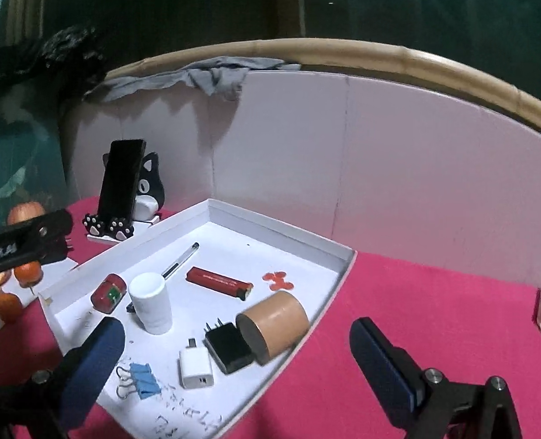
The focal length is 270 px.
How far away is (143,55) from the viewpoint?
55.6 centimetres

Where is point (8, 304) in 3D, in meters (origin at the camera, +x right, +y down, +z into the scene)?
(-0.314, 0.098, 0.197)

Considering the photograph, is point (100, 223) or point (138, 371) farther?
point (100, 223)

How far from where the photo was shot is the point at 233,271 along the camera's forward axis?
336 millimetres

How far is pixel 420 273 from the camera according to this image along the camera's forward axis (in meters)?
0.35

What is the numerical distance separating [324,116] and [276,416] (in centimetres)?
34.0

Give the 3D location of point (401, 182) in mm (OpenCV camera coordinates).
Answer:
(180, -53, 336)

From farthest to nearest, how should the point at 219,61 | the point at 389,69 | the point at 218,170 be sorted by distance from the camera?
the point at 218,170, the point at 219,61, the point at 389,69

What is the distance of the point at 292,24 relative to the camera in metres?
0.38

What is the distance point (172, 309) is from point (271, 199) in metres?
0.22

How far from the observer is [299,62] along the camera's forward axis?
339 mm

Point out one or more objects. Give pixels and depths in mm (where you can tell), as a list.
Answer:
- small red tin (109, 292): 248 mm
- white bottle (151, 304): 212 mm
- pink tablecloth (436, 338): 242 mm
- white charger (197, 367): 185 mm
- black charger (228, 347): 214 mm
- white tray (331, 290)

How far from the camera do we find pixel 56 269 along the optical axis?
0.990 feet

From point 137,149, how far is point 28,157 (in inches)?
10.26

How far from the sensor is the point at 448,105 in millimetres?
273

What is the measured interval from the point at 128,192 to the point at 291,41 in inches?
13.28

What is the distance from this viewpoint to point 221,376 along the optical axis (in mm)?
205

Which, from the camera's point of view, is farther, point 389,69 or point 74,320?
point 389,69
